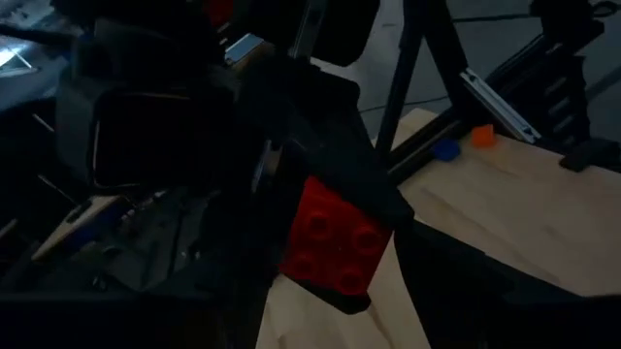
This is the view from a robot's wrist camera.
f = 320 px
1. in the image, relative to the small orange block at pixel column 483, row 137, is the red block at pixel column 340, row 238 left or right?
Left.
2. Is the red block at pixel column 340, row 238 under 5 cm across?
Yep.
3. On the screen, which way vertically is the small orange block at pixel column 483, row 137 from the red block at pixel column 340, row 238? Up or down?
Up.
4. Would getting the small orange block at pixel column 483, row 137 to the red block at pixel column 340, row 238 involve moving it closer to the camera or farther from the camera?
Closer.
